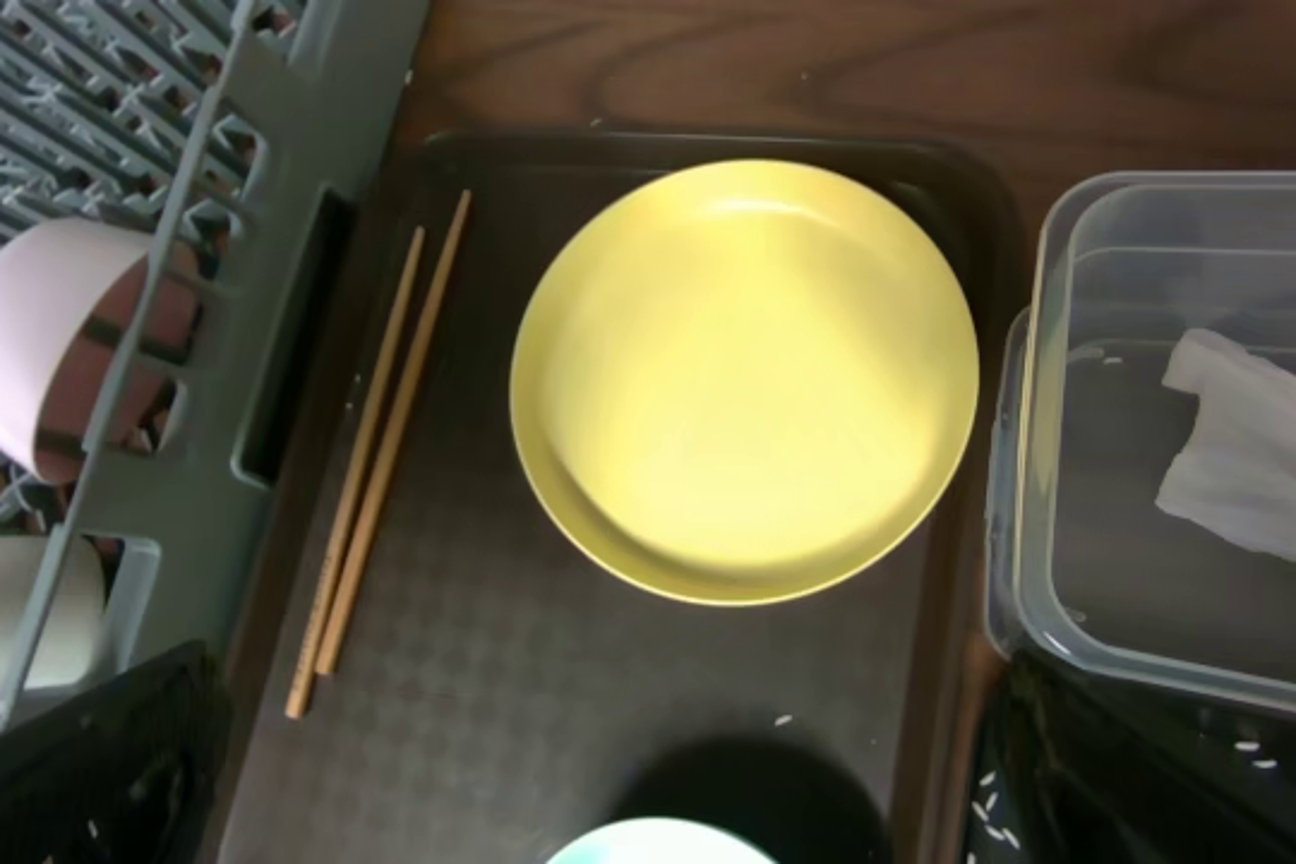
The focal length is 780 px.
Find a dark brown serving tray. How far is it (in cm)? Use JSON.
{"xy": [531, 680], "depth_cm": 32.4}
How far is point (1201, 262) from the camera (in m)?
0.231
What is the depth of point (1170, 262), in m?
0.232
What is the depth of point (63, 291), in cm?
29.6
